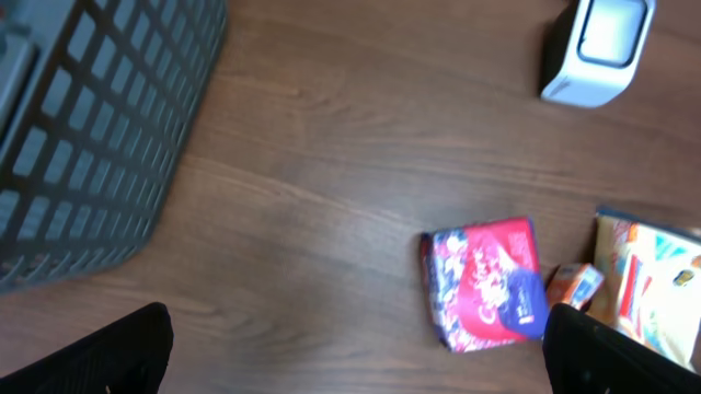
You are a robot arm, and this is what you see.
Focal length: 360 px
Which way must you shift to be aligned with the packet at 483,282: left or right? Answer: Right
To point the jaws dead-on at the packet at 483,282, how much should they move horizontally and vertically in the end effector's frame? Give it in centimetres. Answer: 14.2 centimetres right, 17.7 centimetres down
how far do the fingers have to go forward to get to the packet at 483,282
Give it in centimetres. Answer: 23.1 centimetres
